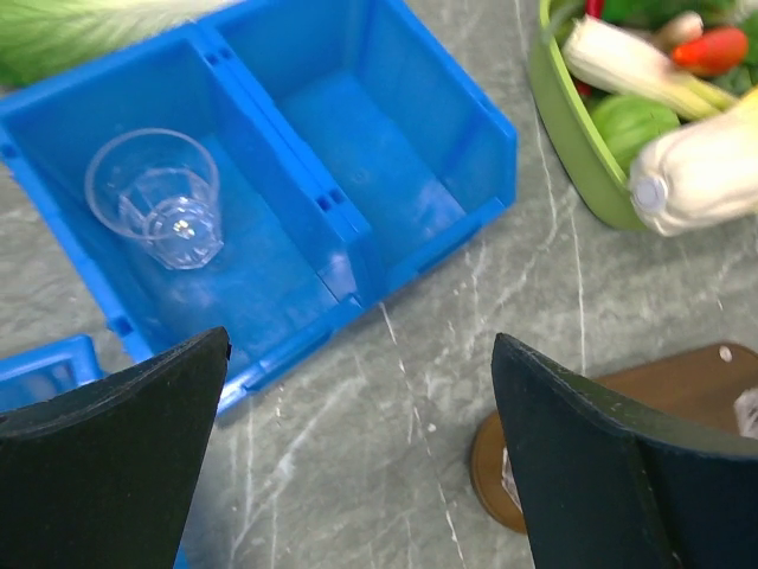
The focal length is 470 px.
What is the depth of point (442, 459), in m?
0.379
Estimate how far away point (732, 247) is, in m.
0.491
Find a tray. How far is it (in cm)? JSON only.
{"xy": [596, 174], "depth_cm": 42.4}
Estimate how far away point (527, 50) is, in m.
0.525
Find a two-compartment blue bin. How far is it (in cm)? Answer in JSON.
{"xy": [364, 157], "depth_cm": 44.6}
